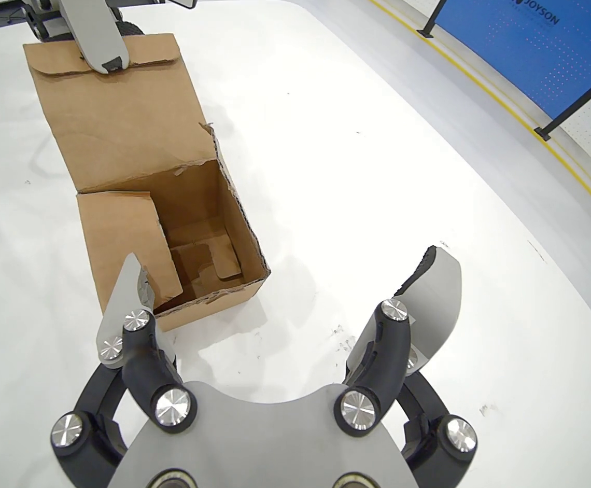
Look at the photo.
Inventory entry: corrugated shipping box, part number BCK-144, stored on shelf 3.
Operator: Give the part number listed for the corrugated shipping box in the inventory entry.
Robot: The part number listed is BCK-144.
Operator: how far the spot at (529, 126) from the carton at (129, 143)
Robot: 266.6 centimeters
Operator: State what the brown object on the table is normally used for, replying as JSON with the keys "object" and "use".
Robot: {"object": "cardboard box", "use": "packing, storing or shipping items"}
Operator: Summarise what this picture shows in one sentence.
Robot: A robot gripper is poised over a white surface beside an open brown cardboard box, with another robotic gripper at the far edge of the box.
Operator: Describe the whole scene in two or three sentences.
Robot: An open cardboard box sits on a white tabletop, with its lid folded back and a second gripper at the lid's edge. In the foreground, a grey and black gripper has its two fingers spread apart. Beyond the table are a grey floor with a yellow line and a blue panel with white lettering.
